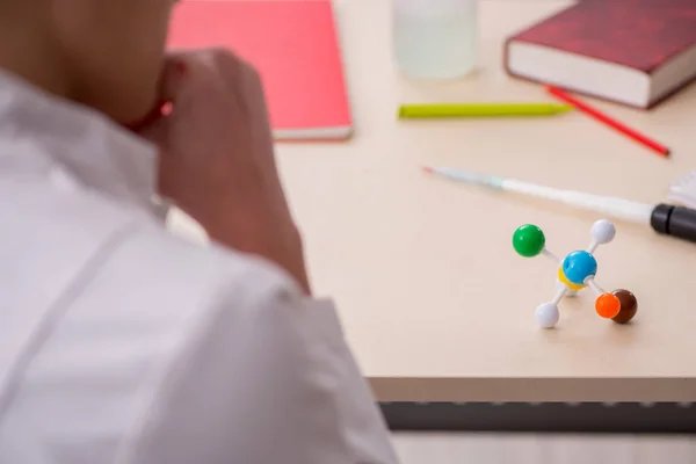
how much further is the yellow highlighter at (481, 110) than the spot at pixel (44, 159) from the cam
=> That's about 20 inches.
how much further is the spot at pixel (695, 73) than the molecular model at (577, 274) from the cam
=> That's about 12 inches.
how much further is the red pencil at (609, 121) than the spot at pixel (658, 394) from the cam
=> That's about 11 inches.
Depth to the spot at pixel (631, 207), please.
=> 41 inches from the camera.
Estimate the real-world distance between the red pencil at (609, 121) and the molecular model at (577, 274).
=> Roughly 11 inches.
Please give distance of the yellow highlighter at (481, 110) from the spot at pixel (44, 159).
=> 23 inches
Could you tell me how far apart the spot at pixel (695, 73) and the spot at pixel (658, 394) really are?
=> I'd say 17 inches.
